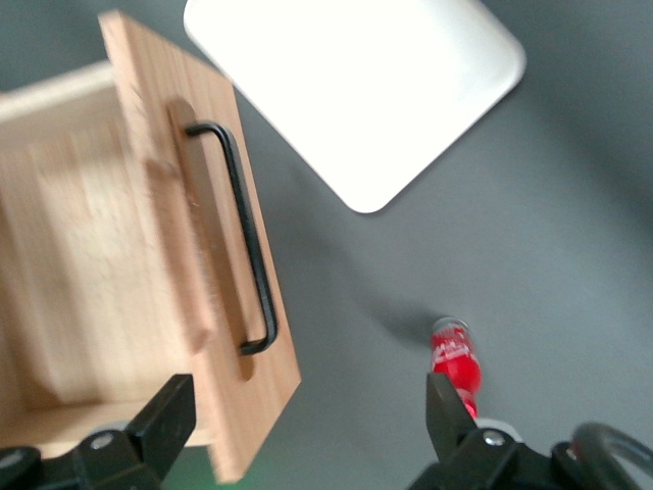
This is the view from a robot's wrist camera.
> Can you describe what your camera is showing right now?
I see an open wooden drawer with a black handle, a white rounded-corner object and a small red bottle on a grey surface, with parts of my black gripper at the bottom edge.
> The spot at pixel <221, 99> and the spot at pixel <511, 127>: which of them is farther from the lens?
The spot at pixel <511, 127>.
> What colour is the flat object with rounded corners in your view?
White
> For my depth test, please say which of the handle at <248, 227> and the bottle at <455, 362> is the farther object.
The bottle.
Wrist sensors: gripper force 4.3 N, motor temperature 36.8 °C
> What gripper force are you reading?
4.3 N
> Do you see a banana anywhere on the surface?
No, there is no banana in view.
